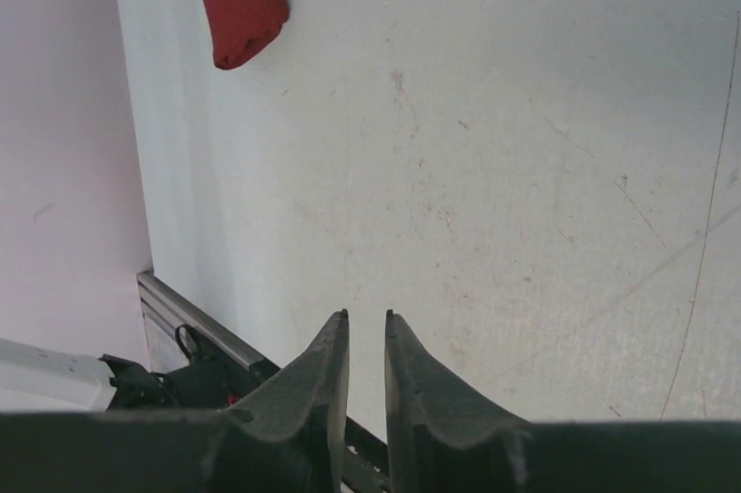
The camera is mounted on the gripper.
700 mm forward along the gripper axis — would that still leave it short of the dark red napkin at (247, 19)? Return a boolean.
false
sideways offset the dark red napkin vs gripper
left by 91 mm
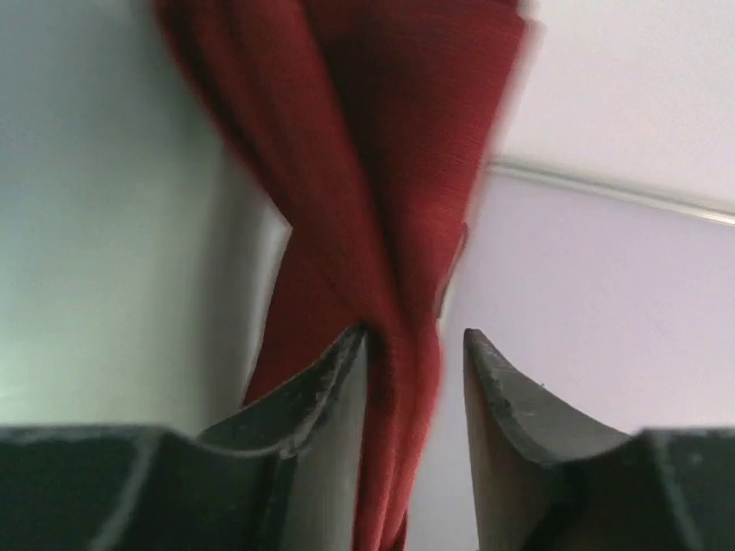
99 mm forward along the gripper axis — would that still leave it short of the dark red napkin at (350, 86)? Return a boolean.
false
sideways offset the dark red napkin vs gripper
left by 18 mm
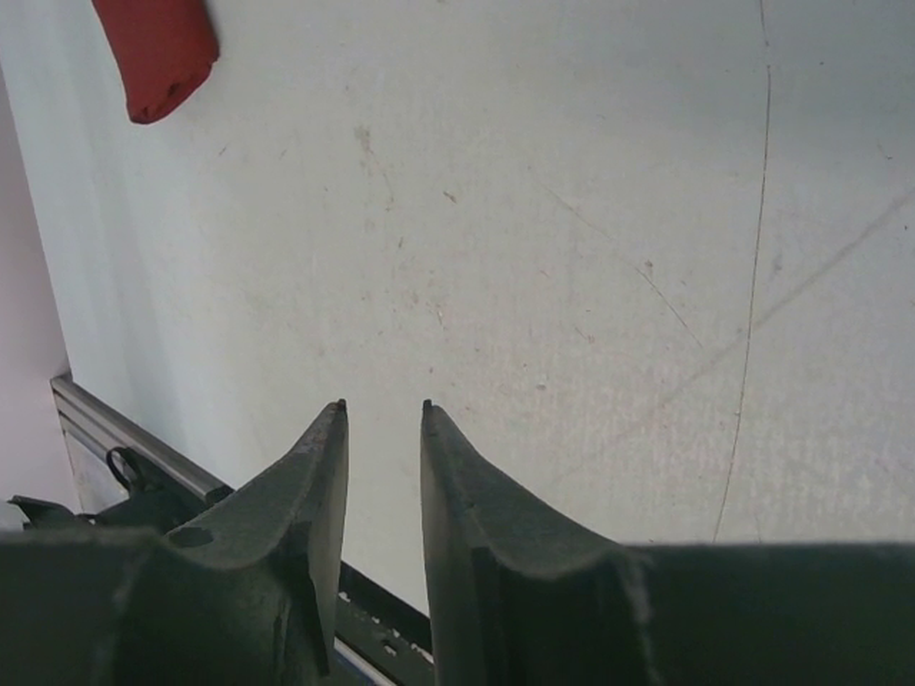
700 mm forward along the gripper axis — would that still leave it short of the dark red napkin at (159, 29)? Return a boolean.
false
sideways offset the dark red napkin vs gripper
left by 128 mm
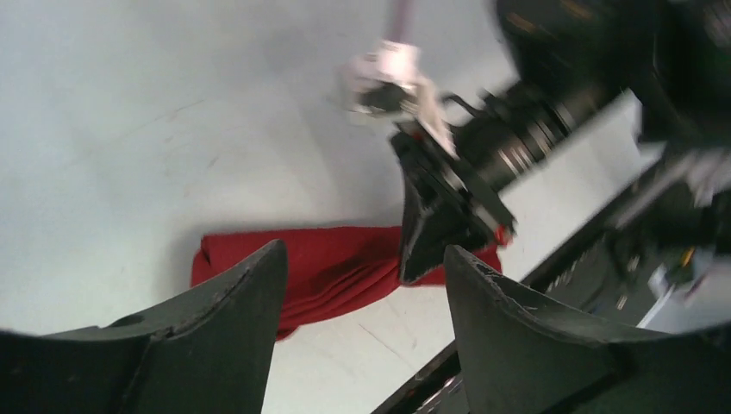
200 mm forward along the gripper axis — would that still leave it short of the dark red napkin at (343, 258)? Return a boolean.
false
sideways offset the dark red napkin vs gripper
left by 19 mm
